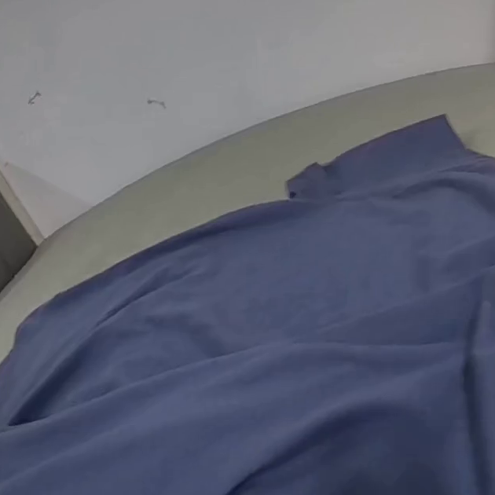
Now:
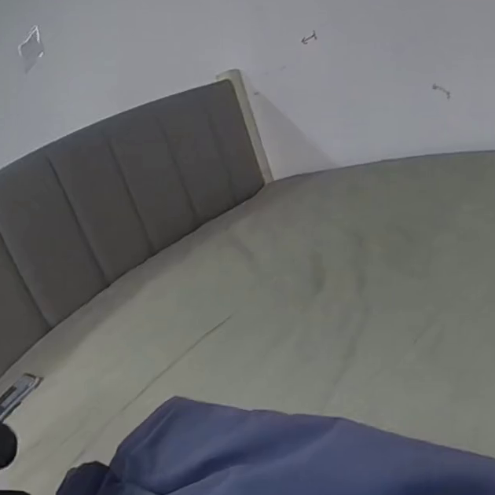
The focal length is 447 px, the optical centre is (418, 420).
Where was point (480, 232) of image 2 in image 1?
[147, 242]
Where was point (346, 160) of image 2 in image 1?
[97, 198]
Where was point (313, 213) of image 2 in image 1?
[50, 270]
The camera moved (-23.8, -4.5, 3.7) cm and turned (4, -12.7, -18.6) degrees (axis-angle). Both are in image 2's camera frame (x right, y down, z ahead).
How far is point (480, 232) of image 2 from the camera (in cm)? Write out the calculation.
Same point in image 1: (147, 242)
Lens distortion: too large to triangulate
Estimated depth ≈ 54.2 cm
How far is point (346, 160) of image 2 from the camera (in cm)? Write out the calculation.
Same point in image 1: (97, 198)
Lens distortion: too large to triangulate
Estimated depth ≈ 112.1 cm
